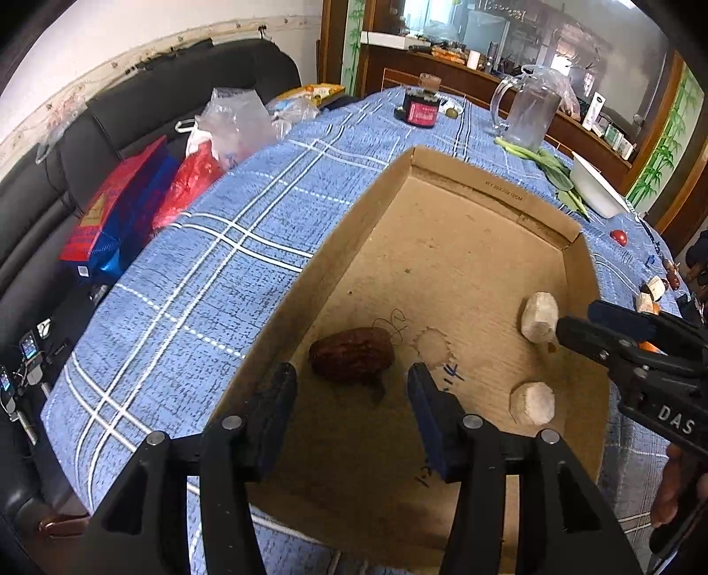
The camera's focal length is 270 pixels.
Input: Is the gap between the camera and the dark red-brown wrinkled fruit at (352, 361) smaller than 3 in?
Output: No
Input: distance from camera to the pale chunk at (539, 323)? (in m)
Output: 0.154 m
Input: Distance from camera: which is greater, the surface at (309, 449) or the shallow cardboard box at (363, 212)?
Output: The shallow cardboard box at (363, 212)
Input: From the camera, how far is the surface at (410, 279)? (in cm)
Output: 18.7 cm
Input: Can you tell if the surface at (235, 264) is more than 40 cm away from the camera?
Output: No
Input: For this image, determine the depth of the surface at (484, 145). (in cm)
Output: 36.1 cm
